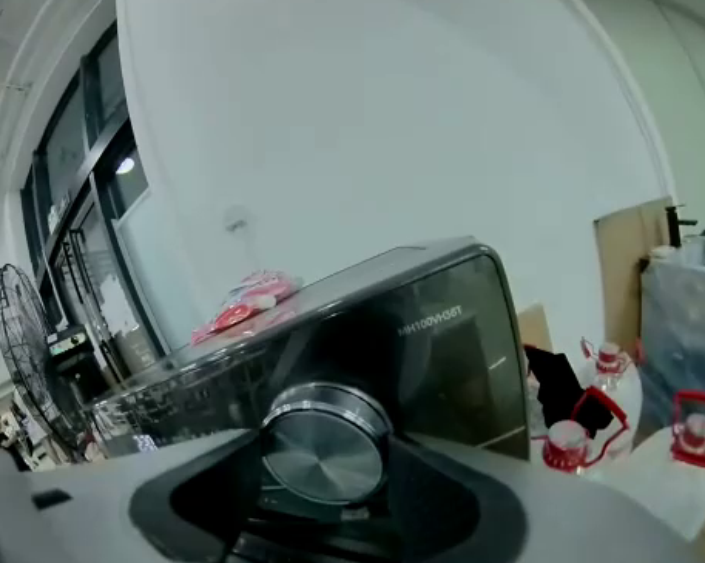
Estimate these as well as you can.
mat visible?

no

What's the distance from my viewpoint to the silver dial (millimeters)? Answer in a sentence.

It's 79 mm away.

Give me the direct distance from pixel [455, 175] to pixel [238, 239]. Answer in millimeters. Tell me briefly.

859 mm

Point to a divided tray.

I'd need a view that shows the divided tray, and this one doesn't.

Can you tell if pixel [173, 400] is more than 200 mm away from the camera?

no

